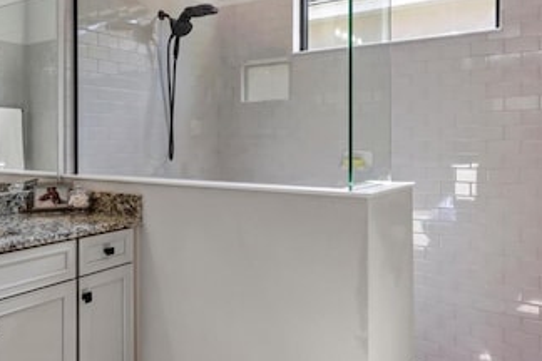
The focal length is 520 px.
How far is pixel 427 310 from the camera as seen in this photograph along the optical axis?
10.1 ft

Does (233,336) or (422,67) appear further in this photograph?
(422,67)

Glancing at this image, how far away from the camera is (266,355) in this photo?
2.01 meters

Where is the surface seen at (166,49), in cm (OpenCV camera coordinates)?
(-63, -79, 302)

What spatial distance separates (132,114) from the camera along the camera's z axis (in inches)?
114

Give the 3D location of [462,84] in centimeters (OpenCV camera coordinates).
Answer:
(99, -52, 286)

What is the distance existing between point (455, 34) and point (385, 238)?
4.77 feet

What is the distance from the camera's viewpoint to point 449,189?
9.73 feet

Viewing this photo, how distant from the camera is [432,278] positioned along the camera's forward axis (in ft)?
9.98

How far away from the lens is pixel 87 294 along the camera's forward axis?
6.58 ft

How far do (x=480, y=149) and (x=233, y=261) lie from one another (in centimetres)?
155

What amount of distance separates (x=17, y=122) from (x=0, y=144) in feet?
0.45

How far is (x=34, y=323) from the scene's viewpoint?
5.90 ft

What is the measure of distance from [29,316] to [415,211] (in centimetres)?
210

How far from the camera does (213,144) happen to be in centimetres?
301

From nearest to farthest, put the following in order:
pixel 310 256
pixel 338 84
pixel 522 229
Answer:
pixel 310 256 < pixel 338 84 < pixel 522 229

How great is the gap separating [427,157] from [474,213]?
1.20 ft

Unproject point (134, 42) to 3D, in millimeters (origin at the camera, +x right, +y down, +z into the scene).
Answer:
(-794, -801, 2887)

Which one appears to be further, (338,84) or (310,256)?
(338,84)

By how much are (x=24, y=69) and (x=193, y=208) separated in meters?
1.13

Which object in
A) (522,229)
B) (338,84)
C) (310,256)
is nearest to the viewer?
(310,256)

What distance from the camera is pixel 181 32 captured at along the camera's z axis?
10.0ft
